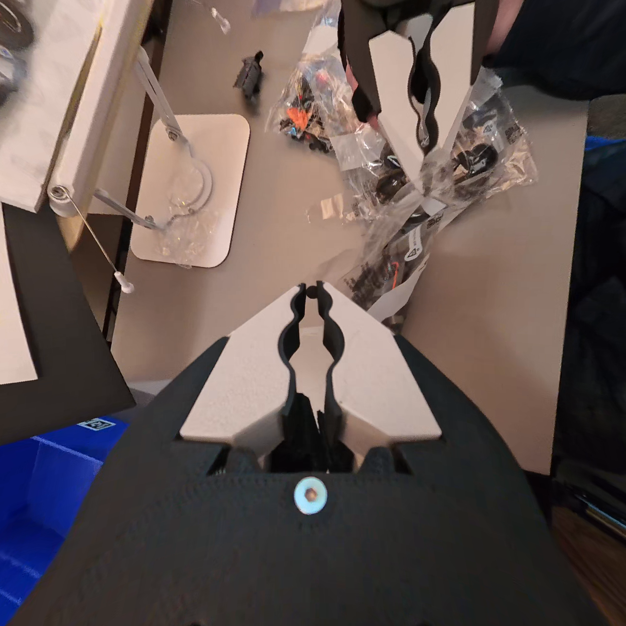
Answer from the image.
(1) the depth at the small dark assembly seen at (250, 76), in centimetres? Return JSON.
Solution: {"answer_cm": 35.6}
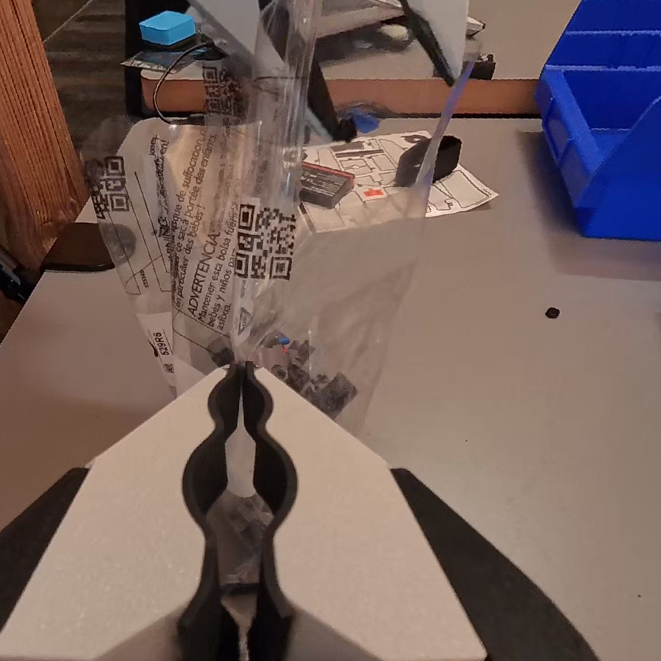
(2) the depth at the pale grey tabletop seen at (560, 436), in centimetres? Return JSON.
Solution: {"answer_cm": 30.9}
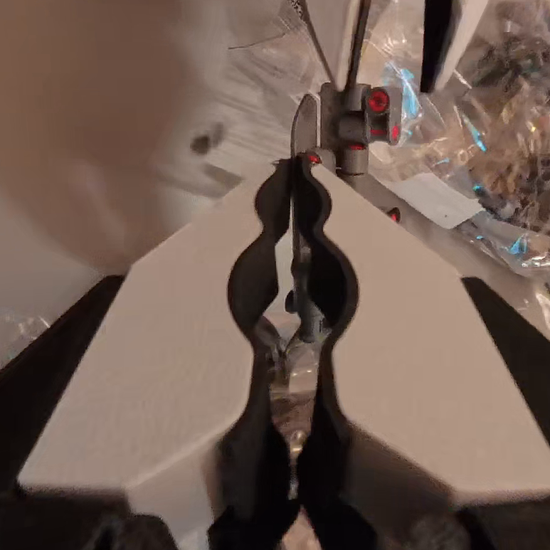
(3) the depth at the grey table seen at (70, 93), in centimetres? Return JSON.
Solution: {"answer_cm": 20.5}
